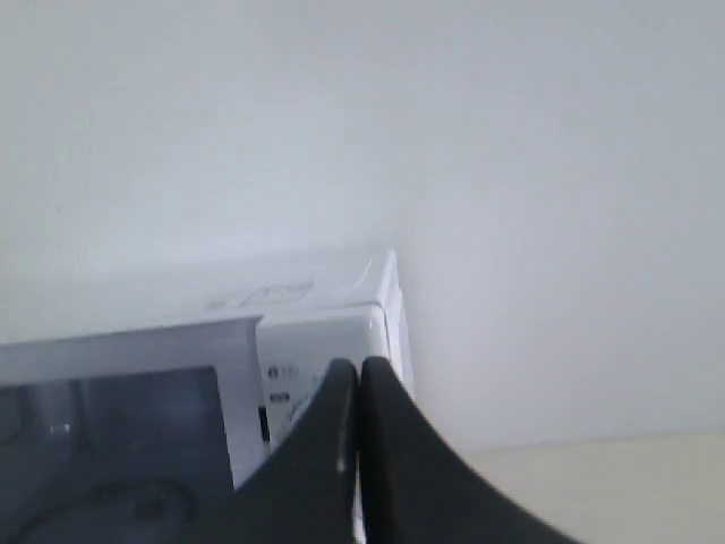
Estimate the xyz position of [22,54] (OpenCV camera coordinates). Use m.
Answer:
(-0.396, -0.226, 0.659)

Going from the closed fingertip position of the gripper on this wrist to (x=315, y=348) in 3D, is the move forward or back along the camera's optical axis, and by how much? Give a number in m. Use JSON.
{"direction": "forward", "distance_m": 0.231}

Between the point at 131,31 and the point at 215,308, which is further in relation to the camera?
the point at 131,31

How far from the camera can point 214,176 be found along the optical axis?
66.2 centimetres

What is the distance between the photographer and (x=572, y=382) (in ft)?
2.167

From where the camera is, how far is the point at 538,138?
0.619 m

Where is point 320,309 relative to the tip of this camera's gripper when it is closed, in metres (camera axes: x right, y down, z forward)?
(-0.027, 0.009, 0.249)

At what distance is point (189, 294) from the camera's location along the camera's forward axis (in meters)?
0.514

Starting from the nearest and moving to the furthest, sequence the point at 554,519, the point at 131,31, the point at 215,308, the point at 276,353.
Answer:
1. the point at 276,353
2. the point at 215,308
3. the point at 554,519
4. the point at 131,31

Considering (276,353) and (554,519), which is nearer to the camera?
(276,353)

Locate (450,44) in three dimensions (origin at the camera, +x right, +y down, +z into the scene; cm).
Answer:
(9.7, -22.1, 61.1)

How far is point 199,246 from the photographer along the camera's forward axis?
26.73 inches

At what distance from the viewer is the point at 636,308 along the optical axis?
2.101 feet

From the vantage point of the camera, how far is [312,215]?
2.164 feet

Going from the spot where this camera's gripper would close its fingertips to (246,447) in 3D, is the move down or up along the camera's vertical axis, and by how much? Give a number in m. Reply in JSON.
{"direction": "down", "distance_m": 0.103}

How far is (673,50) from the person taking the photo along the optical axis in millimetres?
592

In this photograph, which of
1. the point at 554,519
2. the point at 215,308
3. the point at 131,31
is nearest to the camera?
the point at 215,308

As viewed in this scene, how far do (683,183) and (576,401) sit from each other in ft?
0.902

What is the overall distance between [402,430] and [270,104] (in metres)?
0.598

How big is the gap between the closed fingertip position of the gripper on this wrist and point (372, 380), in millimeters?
19

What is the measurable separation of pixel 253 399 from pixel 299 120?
358mm

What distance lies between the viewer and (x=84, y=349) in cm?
39.2

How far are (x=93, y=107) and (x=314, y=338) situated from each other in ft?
1.559

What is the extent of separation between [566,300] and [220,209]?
420mm

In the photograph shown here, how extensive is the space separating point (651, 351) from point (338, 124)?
44.5 centimetres

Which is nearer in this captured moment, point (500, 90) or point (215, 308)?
point (215, 308)

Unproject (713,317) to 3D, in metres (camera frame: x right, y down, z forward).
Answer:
(0.397, 0.079, 0.635)
